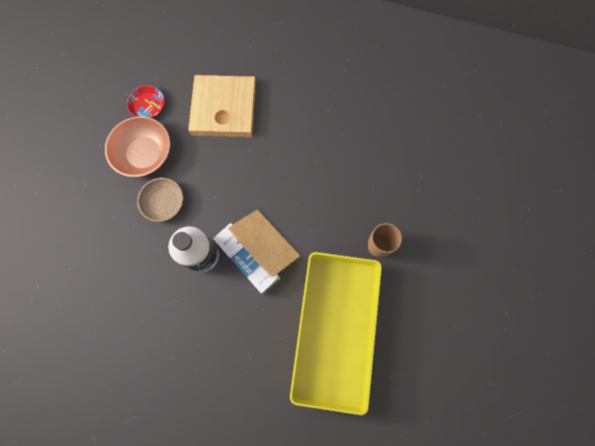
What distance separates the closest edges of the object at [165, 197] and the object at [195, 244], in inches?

2.2 inches.

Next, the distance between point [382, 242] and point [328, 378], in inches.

10.7 inches.

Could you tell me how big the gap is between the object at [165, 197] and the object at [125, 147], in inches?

0.5 inches.

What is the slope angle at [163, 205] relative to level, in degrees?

0 degrees.

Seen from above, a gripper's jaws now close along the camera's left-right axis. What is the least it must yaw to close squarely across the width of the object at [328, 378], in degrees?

11 degrees.

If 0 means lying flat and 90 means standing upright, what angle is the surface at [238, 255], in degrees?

0 degrees.

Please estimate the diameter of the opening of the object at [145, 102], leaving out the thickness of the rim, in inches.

3.0 inches.

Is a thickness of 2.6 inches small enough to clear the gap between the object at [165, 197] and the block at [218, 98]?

Yep.

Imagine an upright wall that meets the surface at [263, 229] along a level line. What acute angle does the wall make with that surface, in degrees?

60 degrees.

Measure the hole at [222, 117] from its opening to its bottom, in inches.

0.7 inches.

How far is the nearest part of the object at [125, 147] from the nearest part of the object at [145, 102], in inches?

0.5 inches.

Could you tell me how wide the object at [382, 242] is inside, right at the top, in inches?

1.9 inches.

